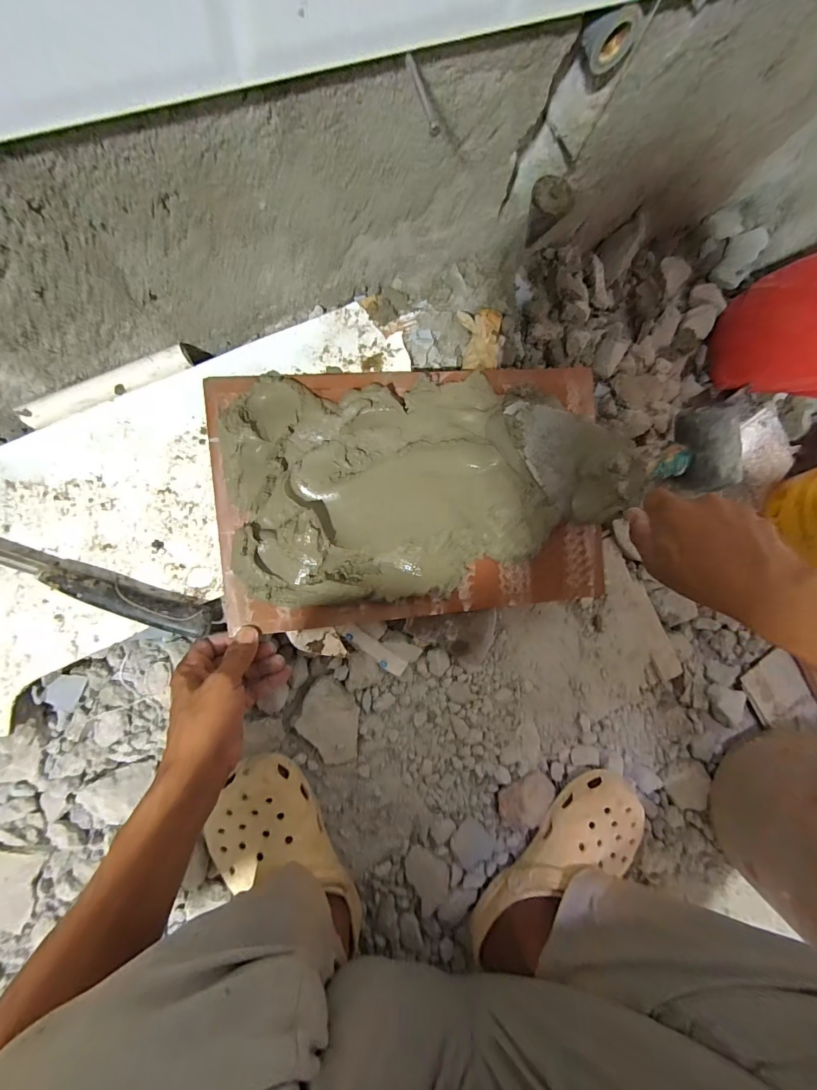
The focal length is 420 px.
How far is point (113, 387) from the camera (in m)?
0.374
